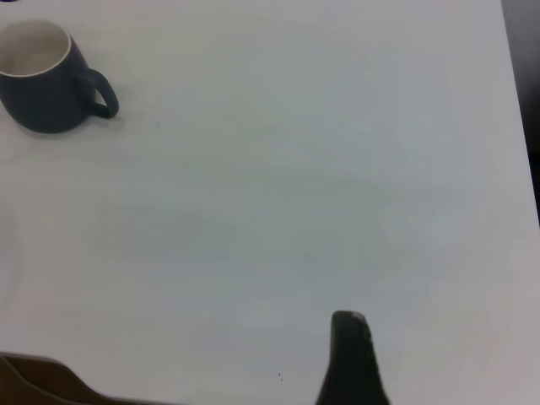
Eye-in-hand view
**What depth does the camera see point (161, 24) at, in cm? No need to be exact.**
64 cm

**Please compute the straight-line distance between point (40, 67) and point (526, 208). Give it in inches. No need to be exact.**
21 in

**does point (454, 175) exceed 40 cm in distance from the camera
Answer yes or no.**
yes

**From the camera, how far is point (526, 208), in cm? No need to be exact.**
53 cm

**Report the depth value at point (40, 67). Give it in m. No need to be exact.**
0.53 m

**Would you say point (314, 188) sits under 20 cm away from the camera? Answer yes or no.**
no

